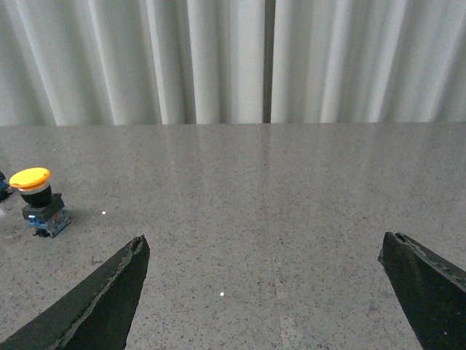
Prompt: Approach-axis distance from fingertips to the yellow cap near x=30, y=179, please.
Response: The forward offset of the yellow cap near x=30, y=179 from the gripper's fingertips along the approach axis is 0.195 m.

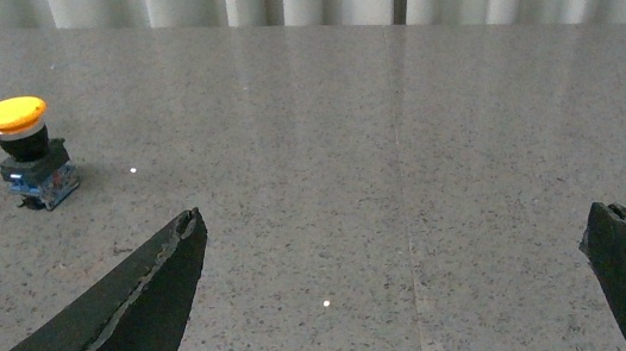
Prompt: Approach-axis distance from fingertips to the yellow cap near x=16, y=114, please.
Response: The forward offset of the yellow cap near x=16, y=114 from the gripper's fingertips along the approach axis is 0.196 m.

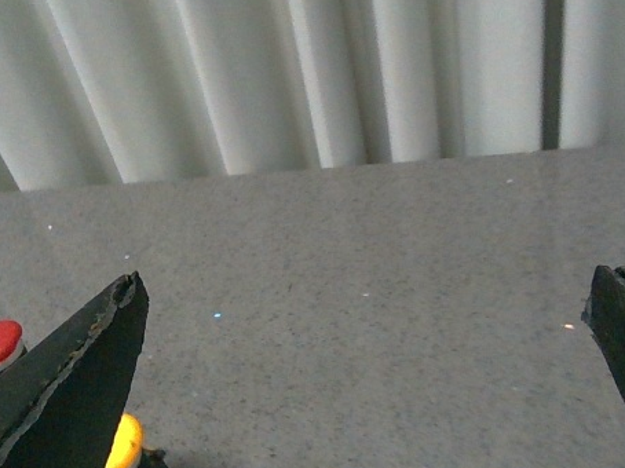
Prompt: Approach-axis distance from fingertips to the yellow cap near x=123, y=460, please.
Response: The forward offset of the yellow cap near x=123, y=460 from the gripper's fingertips along the approach axis is 0.088 m.

